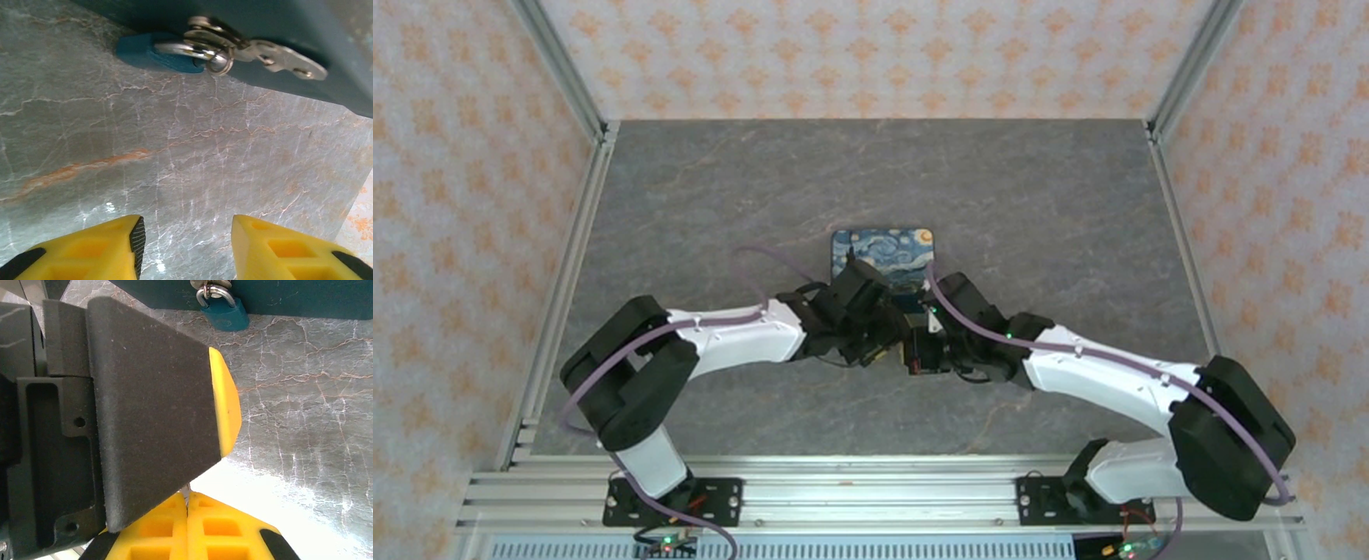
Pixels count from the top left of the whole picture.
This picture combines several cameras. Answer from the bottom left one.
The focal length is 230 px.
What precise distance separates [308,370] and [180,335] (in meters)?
0.10

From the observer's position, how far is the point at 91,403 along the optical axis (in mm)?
57

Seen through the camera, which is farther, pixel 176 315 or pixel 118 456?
pixel 176 315

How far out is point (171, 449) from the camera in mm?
61

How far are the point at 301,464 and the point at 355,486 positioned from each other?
2.9 centimetres

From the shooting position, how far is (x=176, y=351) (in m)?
0.07

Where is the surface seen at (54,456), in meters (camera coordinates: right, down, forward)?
(-0.033, 0.009, 0.055)

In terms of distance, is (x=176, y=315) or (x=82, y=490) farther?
(x=176, y=315)

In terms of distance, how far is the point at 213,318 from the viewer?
14.2cm

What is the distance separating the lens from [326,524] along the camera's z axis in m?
0.13

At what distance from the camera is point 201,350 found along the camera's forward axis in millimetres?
71

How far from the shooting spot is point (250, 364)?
0.15 metres

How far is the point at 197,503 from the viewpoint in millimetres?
81

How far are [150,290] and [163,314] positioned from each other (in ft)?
0.11

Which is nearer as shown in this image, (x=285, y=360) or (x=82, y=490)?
(x=82, y=490)

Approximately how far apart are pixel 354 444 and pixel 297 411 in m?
0.03

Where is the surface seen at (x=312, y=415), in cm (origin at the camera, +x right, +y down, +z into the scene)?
(7.3, -0.2, 13.3)
